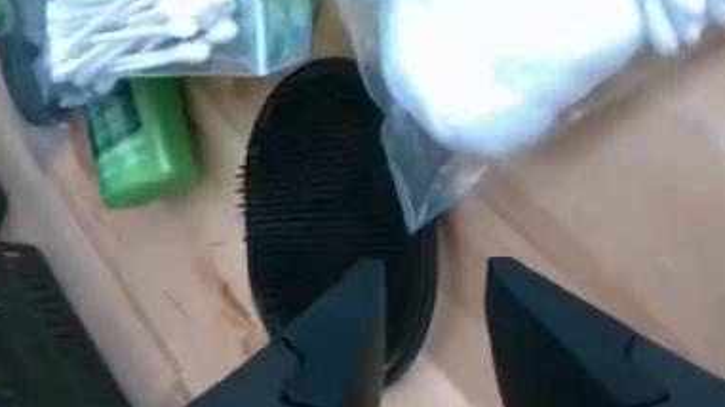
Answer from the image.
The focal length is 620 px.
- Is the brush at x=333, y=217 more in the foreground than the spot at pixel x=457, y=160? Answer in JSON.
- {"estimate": false}
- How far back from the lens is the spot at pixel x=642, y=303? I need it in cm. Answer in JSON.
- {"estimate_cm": 13.6}
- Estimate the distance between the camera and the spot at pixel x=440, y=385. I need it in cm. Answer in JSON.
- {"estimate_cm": 17.1}
